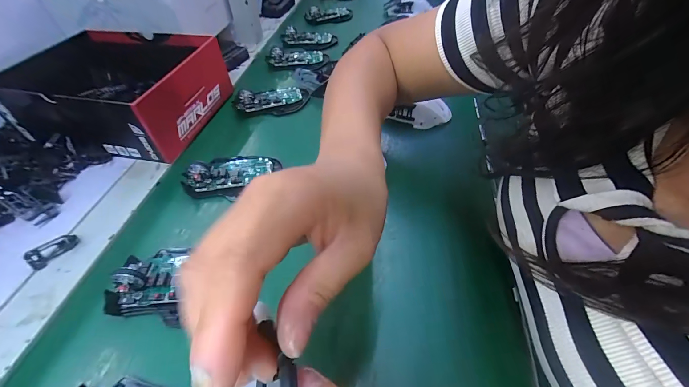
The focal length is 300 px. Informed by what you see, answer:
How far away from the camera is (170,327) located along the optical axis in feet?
0.86

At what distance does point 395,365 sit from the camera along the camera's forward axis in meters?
0.25

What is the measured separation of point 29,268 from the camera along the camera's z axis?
297 millimetres

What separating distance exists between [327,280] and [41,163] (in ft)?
1.53

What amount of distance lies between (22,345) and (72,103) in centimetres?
25.7

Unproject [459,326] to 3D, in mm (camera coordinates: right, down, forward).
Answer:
(100, 116, 264)

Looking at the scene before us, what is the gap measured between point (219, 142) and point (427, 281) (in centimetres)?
34.9

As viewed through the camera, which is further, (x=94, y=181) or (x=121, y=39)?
(x=121, y=39)

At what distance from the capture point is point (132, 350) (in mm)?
251

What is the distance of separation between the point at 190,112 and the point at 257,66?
0.20 meters

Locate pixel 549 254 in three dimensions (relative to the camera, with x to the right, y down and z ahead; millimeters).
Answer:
(134, 40, 199)

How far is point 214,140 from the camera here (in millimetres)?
451

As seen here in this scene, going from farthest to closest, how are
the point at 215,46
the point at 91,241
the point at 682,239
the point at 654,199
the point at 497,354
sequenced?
the point at 215,46 > the point at 91,241 > the point at 497,354 > the point at 654,199 > the point at 682,239

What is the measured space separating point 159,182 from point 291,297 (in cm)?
33.3

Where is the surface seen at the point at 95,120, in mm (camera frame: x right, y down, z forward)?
(-304, -89, 370)

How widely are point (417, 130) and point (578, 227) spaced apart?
271 mm

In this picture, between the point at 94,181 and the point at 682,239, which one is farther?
the point at 94,181

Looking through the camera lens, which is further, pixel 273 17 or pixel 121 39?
pixel 273 17

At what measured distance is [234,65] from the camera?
571mm

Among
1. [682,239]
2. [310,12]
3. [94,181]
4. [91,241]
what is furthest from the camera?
[310,12]

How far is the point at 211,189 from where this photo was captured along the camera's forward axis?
35.9 centimetres

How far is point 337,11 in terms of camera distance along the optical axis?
0.72 meters

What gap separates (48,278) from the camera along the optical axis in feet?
0.96
